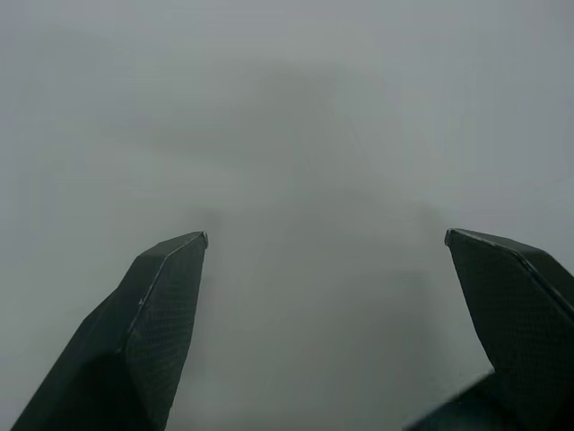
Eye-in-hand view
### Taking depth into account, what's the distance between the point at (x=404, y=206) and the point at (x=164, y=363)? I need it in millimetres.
approx 83 mm

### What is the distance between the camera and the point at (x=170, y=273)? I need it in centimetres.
Close to 7.3 cm.

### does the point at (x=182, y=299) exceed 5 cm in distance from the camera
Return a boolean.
true

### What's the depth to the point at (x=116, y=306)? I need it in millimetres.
Its depth is about 61 mm.

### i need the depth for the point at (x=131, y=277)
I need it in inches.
2.6 in from the camera.

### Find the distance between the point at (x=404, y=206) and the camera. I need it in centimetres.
11.4 cm, roughly.

